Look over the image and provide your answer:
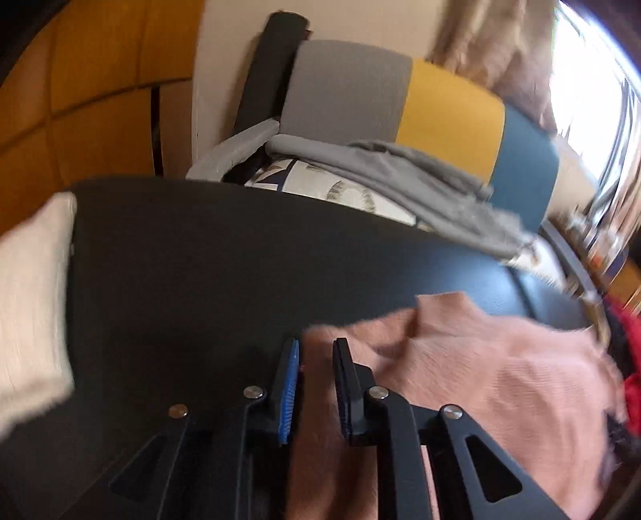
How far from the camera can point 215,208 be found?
0.302 meters

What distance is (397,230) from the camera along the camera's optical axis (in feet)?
1.090

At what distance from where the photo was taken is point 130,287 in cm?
19.5

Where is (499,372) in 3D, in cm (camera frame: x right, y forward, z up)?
(14.0, 14.0, -6.9)

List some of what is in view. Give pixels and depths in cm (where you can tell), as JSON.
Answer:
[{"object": "sweater", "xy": [501, 380], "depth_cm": 13.5}, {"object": "cream cloth", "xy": [32, 300]}]

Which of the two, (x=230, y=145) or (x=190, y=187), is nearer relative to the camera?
(x=190, y=187)

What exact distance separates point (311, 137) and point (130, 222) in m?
0.628

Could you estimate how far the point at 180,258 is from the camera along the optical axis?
0.763 ft

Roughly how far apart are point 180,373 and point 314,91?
2.674 ft

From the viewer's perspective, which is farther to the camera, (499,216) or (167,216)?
(499,216)

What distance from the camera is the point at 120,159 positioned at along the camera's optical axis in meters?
0.559

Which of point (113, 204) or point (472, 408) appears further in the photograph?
point (113, 204)

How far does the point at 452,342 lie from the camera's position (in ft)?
0.499

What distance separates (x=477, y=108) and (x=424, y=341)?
34.23 inches

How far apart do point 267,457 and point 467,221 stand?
26.56 inches

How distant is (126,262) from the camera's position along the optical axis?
21.5cm

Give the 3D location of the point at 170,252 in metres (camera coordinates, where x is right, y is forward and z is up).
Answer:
(-0.157, 0.236, 0.030)

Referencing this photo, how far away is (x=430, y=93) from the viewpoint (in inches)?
21.80
